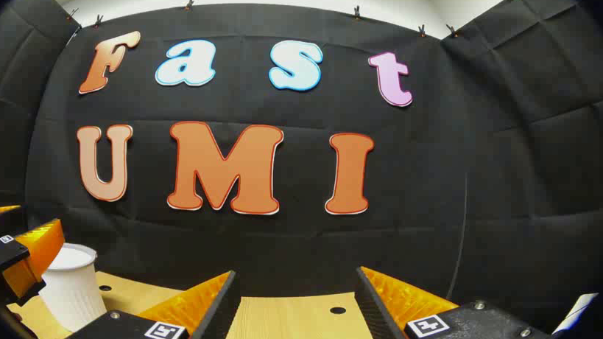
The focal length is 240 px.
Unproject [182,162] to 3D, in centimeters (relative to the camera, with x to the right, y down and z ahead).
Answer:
(-36.1, -2.3, 65.1)

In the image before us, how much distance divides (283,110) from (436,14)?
47.90 inches

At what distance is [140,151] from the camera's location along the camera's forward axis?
627 mm

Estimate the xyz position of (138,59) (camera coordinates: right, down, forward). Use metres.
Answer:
(-0.596, -0.462, 0.622)

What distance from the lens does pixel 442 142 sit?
33.12 inches

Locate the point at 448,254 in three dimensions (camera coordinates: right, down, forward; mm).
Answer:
(653, 423, 829)

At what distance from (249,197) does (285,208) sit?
0.386 ft

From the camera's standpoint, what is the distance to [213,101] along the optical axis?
0.679 metres

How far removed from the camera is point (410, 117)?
2.693 ft

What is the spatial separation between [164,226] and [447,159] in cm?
108.7

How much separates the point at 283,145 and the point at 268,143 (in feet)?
0.162

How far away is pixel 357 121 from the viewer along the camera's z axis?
771 mm

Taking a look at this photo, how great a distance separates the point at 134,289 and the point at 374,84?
1.244m

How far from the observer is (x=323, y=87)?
2.470ft

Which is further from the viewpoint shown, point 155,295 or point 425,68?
point 425,68

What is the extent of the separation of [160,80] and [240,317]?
90.4 centimetres

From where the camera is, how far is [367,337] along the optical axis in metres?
0.443

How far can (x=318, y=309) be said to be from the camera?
64.1cm

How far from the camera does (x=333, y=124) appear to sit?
752 millimetres
